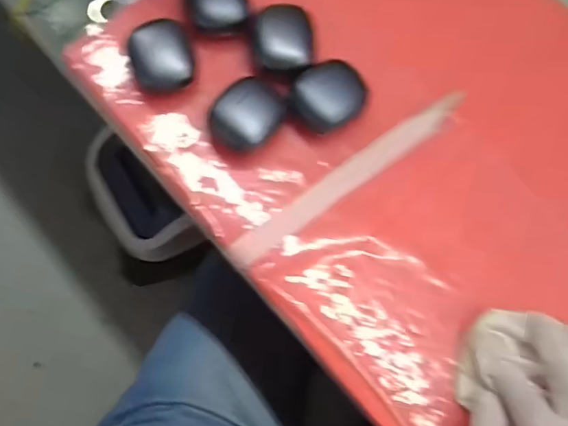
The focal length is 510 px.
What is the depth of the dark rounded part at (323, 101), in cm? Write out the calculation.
Edge pixels: (294, 115), (360, 75)
Real span ≈ 5.8 cm
Span in the image = √((360 - 294)² + (115 - 75)²) = 77 px
Distance = focal length · real span / span in the image = 510 · 5.8 / 77 = 38.4 cm
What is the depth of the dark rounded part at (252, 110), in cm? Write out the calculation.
Edge pixels: (272, 87), (219, 144)
Real span ≈ 5.7 cm
Span in the image = √((272 - 219)² + (144 - 87)²) = 78 px
Distance = focal length · real span / span in the image = 510 · 5.7 / 78 = 37.3 cm
